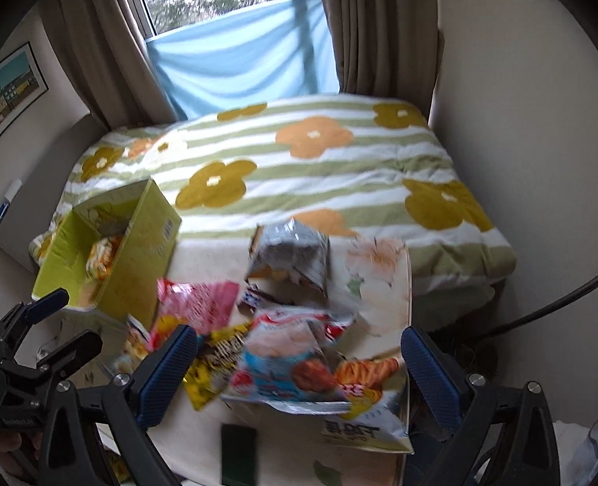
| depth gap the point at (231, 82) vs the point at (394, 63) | 29 cm |
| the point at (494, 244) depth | 43 cm |
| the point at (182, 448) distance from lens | 22 cm |
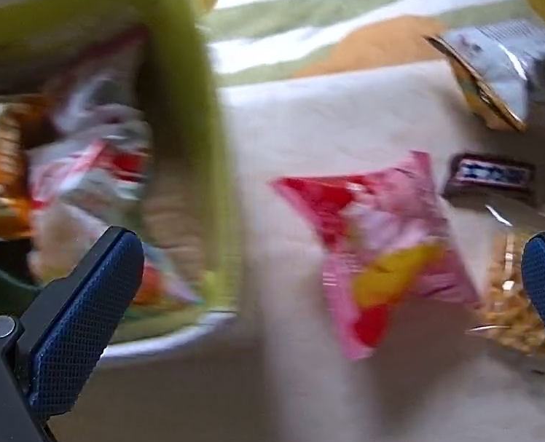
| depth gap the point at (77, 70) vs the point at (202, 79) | 9 cm |
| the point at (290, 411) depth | 27 cm |
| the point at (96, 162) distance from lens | 23 cm |
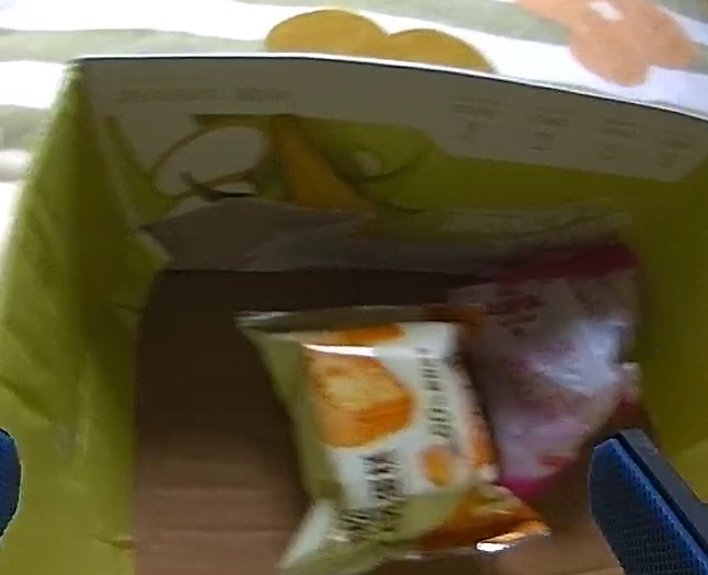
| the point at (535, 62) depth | 78 cm |
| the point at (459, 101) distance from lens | 27 cm |
